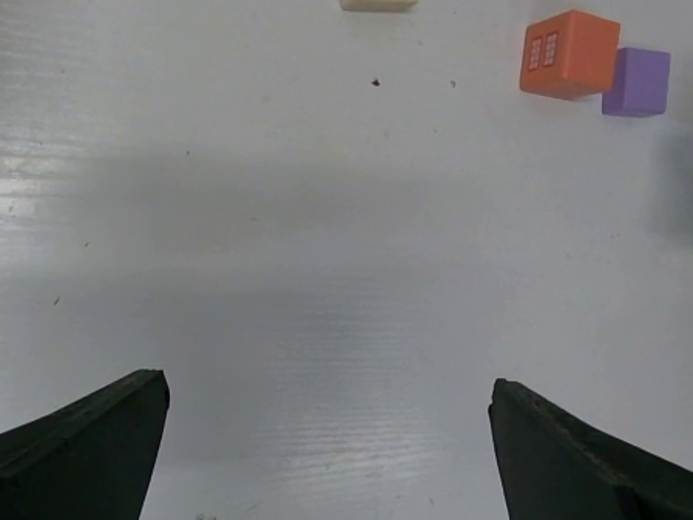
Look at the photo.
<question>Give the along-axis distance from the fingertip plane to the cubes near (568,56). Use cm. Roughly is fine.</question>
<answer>17 cm.</answer>
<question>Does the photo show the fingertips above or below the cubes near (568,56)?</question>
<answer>Below.</answer>
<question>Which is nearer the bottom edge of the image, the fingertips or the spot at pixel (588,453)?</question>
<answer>The spot at pixel (588,453).</answer>
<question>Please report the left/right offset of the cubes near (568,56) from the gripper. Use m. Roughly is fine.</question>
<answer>0.10 m to the right.</answer>
